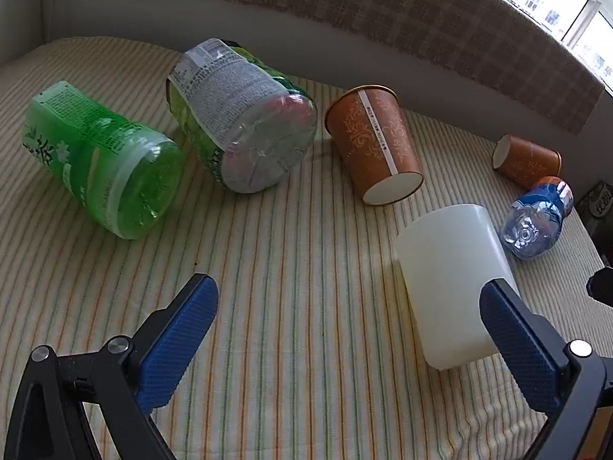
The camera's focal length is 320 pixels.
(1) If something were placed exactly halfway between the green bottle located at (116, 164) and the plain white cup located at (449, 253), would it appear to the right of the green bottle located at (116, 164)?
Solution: Yes
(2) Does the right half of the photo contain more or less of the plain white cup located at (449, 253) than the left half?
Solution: More
